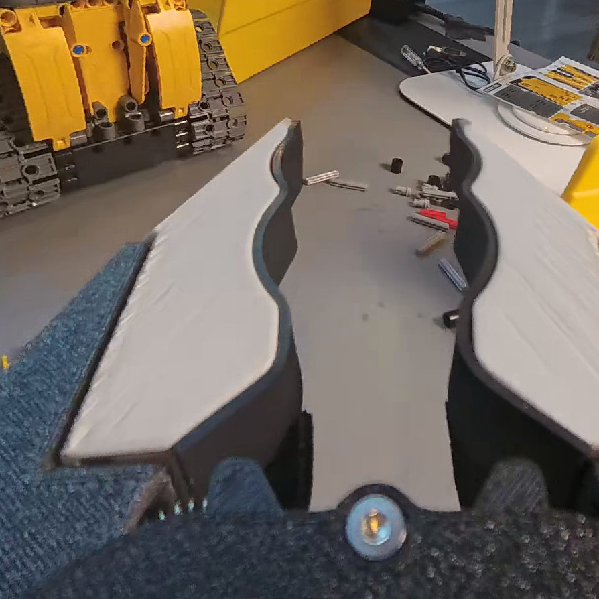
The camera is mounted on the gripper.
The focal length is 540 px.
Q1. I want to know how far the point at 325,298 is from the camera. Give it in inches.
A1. 10.8 in.

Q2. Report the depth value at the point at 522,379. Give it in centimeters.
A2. 7.0 cm.

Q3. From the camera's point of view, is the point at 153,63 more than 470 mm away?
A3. Nope.

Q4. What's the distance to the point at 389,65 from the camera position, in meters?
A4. 0.472 m.

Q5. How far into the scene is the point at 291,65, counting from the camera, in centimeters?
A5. 45.8 cm.

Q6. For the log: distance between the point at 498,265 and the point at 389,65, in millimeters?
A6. 447 mm.

